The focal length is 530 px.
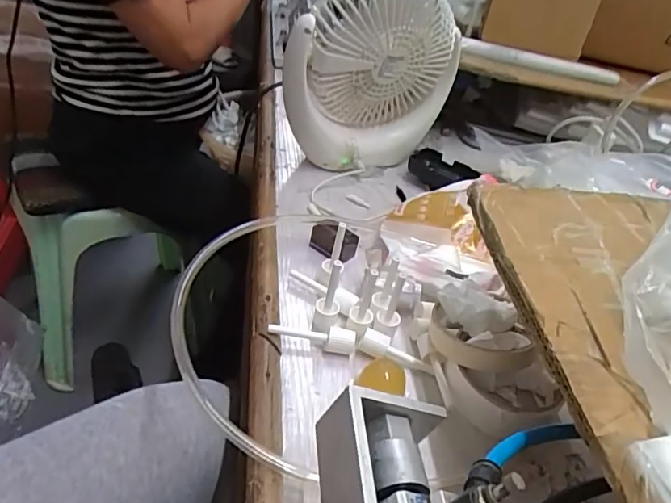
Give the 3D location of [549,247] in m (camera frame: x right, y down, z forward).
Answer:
(0.131, -0.003, 0.316)

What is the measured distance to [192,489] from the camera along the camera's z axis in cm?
38.4

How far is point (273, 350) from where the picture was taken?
0.387m

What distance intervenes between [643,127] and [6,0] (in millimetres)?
1700

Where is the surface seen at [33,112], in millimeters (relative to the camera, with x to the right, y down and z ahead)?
(-714, -330, 1290)

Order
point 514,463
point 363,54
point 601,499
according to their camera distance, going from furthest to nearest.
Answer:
1. point 363,54
2. point 514,463
3. point 601,499

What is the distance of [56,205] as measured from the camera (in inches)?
35.69

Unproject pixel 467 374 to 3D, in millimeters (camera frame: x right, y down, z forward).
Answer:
(93, 86, 367)

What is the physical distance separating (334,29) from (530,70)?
0.950 ft

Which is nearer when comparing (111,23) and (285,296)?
(285,296)

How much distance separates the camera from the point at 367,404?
26.7cm

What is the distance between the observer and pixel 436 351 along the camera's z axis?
0.395m

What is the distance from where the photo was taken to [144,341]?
148.2cm

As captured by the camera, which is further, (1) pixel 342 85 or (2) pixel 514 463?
(1) pixel 342 85

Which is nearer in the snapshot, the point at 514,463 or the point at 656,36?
the point at 514,463

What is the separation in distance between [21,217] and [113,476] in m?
0.736

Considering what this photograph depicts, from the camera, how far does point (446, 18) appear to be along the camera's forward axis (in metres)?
0.545

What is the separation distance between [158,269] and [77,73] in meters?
0.713

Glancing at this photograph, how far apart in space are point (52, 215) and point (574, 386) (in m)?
0.910

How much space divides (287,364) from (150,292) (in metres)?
1.186

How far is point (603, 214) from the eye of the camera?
1.167ft

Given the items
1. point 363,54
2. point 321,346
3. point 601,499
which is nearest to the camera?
point 601,499

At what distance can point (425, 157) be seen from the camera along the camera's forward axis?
2.072ft
